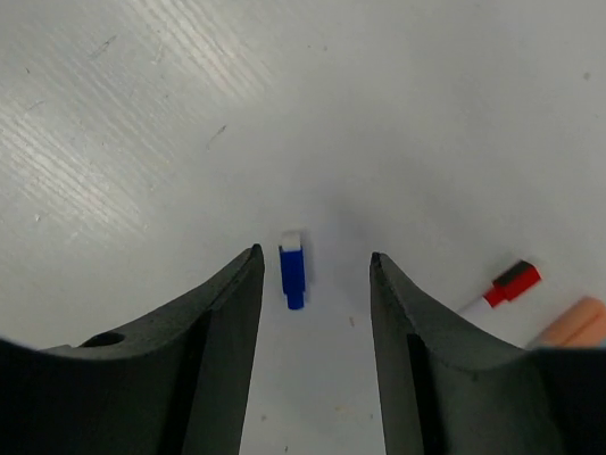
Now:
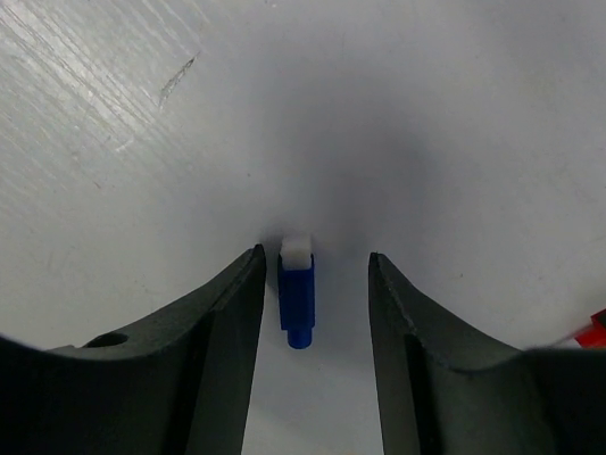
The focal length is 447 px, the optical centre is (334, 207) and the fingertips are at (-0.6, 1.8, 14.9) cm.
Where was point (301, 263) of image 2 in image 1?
[295, 246]
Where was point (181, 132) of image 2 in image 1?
[214, 169]
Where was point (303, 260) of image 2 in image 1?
[296, 244]
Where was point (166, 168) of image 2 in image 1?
[199, 192]
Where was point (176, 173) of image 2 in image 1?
[206, 194]
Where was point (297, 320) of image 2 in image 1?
[293, 287]
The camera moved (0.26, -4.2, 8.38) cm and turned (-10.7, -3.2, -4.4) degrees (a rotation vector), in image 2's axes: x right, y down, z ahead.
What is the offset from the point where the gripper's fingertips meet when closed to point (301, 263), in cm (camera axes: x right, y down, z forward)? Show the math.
Same point in image 1: (295, 246)
Lens distortion: small
Corrected for the turn = (295, 246) rotated by (10.7, 3.2, 4.4) degrees = (320, 160)
Disparity in y = 160 − 263 = -103 px
Pixels from centre = 160 − 207 = -47 px
Depth = (focal length × move down − pixels from centre × move ahead) ÷ disparity = (447 × (-4.2) − (-47) × 8.38) ÷ (-103) = (-1877.4 − (-393.86)) ÷ (-103) = -1483.54 ÷ (-103) = 14.4 cm
Right of the camera = (x − centre x) × depth ÷ focal length = (301 − 334) × 14.4 ÷ 447 = -1.1 cm
Down from the camera = (y − centre y) × depth ÷ focal length = (263 − 207) × 14.4 ÷ 447 = 1.8 cm
Offset = (right, down, depth) − fingertips = (-1.1, 1.8, 14.4) − (-0.6, 1.8, 14.9) = (-0.5, 0.0, -0.5) cm
Would the fingertips close on that exact spot? yes
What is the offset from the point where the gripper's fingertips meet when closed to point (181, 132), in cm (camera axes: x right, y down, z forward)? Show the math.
Same point in image 1: (214, 169)
Lens distortion: small
Corrected for the turn = (214, 169) rotated by (10.7, 3.2, 4.4) degrees = (243, 75)
Disparity in x = 243 − 181 = 62 px
Pixels from centre = 243 − 334 = -91 px
Depth = (focal length × move right − pixels from centre × move ahead) ÷ disparity = (447 × 0.26 − (-91) × 8.38) ÷ 62 = (116.22 − (-762.58)) ÷ 62 = 878.8 ÷ 62 = 14.2 cm
Right of the camera = (x − centre x) × depth ÷ focal length = (181 − 334) × 14.2 ÷ 447 = -4.9 cm
Down from the camera = (y − centre y) × depth ÷ focal length = (132 − 207) × 14.2 ÷ 447 = -2.4 cm
Offset = (right, down, depth) − fingertips = (-4.9, -2.4, 14.2) − (-0.6, 1.8, 14.9) = (-4.3, -4.2, -0.7) cm
Would the fingertips close on that exact spot? no
